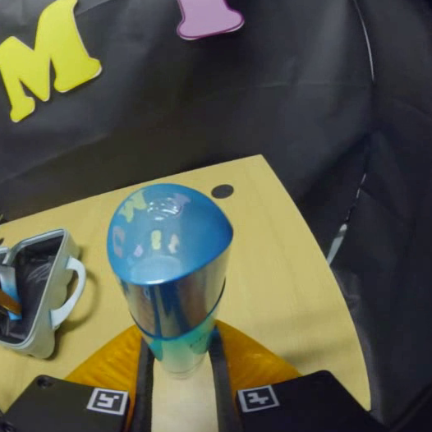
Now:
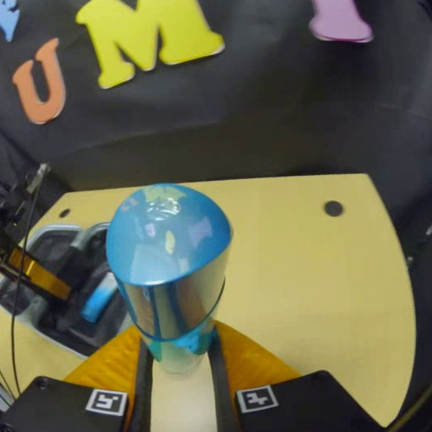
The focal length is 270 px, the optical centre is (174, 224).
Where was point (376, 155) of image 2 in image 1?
[267, 134]
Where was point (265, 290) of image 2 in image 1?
hidden
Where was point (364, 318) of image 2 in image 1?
[265, 285]
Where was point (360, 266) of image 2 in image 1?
[256, 239]
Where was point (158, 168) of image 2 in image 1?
[68, 188]
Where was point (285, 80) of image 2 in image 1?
[163, 86]
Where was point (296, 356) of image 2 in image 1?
hidden
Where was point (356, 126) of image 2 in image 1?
[240, 115]
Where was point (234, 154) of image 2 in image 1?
[132, 162]
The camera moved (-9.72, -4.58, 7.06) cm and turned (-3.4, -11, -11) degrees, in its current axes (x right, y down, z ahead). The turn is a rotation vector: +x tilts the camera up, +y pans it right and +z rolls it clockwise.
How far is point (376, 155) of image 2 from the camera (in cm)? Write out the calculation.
In image 1: (267, 134)
Lens distortion: too large to triangulate
Depth: about 58.5 cm
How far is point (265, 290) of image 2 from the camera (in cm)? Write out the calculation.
In image 1: hidden, so can't triangulate
Depth: about 45.6 cm
